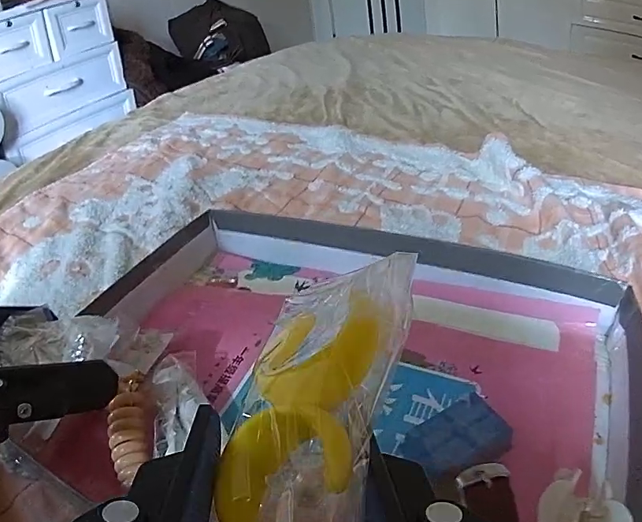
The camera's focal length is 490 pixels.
How far into the scene is the spot at column 397, row 517, counting from the camera?
[A] 8 cm [B] 11 cm
A
How far into the scene is the spot at column 514, row 138, counting from the camera?
[A] 6 cm [B] 27 cm [C] 12 cm [D] 58 cm
D
How far into the scene is the spot at column 311, row 132, counting from the camera?
[A] 256 cm [B] 522 cm [C] 126 cm [D] 62 cm
D
